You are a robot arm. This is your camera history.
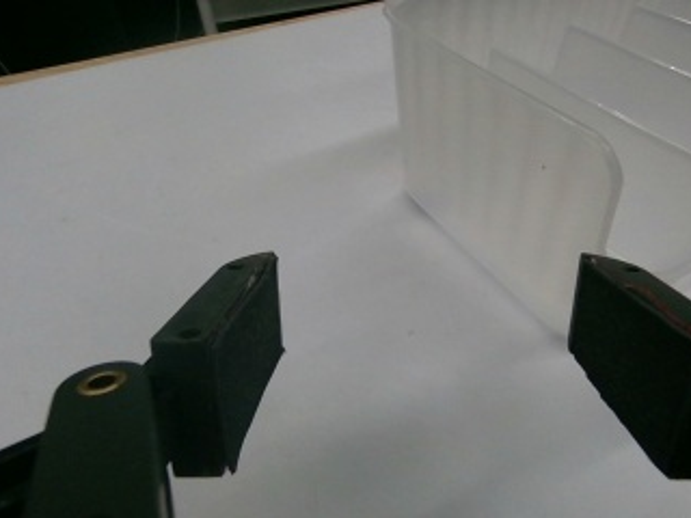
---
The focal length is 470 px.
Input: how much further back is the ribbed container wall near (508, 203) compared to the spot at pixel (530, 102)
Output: Depth difference is 3.2cm.
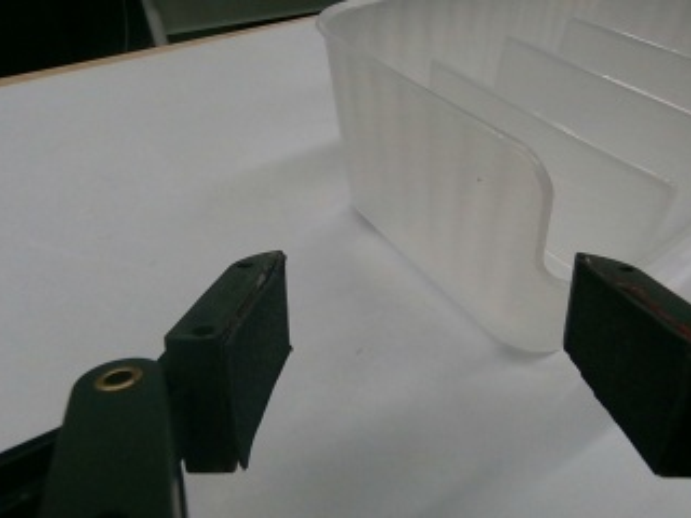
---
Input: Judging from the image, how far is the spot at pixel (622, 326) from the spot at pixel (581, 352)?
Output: My estimate is 1.5cm.
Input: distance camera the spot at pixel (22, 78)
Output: Depth: 35.9cm.
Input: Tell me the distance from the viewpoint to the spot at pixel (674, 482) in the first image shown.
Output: Estimated at 14.2cm.
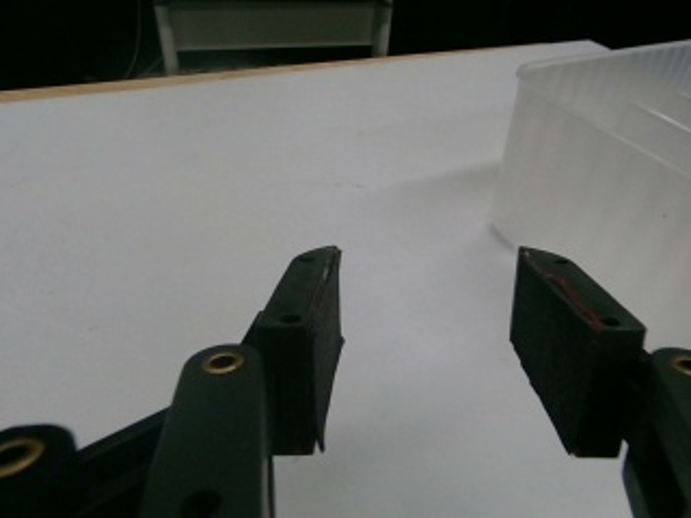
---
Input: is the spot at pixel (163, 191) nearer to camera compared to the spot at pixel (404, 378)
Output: nope
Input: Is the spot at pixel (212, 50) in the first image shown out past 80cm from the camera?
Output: nope
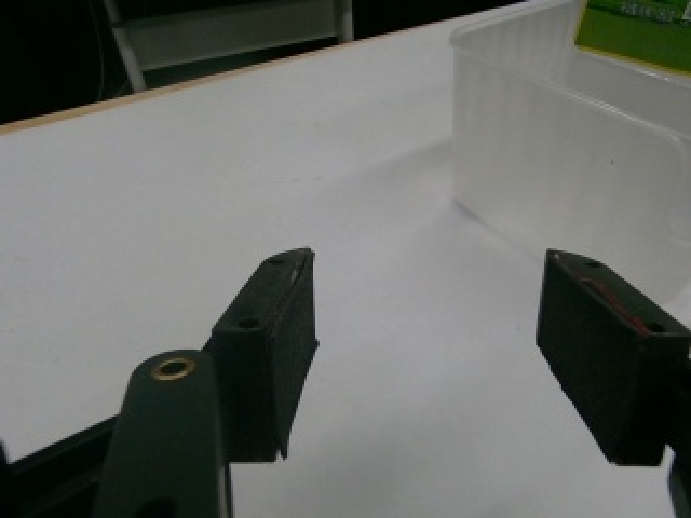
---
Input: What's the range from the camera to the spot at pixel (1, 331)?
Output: It's 21.9cm away.
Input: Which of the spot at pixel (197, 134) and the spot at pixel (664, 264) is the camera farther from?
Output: Probably the spot at pixel (197, 134).
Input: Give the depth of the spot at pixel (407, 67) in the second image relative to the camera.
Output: 22.0cm or so.
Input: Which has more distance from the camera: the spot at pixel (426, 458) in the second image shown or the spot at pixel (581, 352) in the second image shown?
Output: The spot at pixel (426, 458) in the second image shown is farther.
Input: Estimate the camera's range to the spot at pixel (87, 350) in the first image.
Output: Roughly 19.0cm from the viewpoint.
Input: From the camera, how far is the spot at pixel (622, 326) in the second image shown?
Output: Approximately 7.9cm.
